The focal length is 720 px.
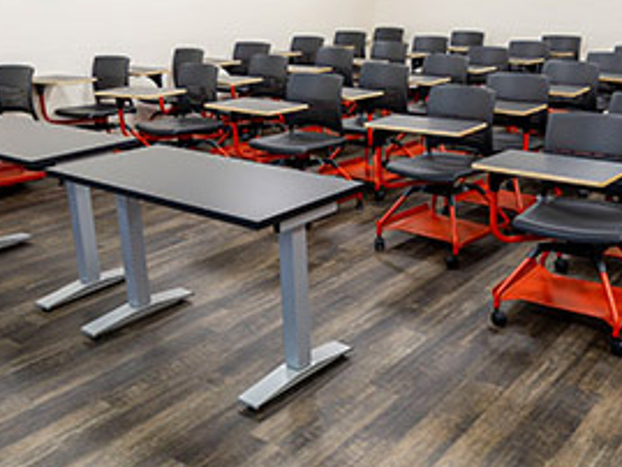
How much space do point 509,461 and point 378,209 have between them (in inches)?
117

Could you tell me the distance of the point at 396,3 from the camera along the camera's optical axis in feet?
32.9

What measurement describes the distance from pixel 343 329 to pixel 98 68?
422cm

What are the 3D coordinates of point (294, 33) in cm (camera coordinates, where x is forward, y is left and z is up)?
(912, 18, 257)

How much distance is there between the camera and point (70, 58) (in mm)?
6770

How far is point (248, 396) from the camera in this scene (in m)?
2.85

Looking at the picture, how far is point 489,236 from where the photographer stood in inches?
181

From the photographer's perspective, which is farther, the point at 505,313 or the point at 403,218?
the point at 403,218

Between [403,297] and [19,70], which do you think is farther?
[19,70]

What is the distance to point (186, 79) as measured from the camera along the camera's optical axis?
6.19 meters

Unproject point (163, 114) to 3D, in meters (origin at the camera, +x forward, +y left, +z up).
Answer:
(6.68, 1.32, 1.10)

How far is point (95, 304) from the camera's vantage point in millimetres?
3823

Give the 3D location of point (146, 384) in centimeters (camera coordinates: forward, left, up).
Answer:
(306, 65, -61)

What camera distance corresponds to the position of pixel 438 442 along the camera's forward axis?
102 inches

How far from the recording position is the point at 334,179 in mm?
2877

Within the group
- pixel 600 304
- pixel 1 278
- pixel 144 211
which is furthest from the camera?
pixel 144 211

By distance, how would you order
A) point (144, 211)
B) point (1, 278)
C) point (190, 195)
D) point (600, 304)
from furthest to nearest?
point (144, 211) > point (1, 278) > point (600, 304) > point (190, 195)

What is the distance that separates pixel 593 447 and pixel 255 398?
1.25m

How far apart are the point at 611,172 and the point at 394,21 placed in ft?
24.8

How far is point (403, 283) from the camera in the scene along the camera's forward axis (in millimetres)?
3950

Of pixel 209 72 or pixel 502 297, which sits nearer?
pixel 502 297

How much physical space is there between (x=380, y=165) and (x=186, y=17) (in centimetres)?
341

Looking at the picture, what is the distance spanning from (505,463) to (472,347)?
32.4 inches
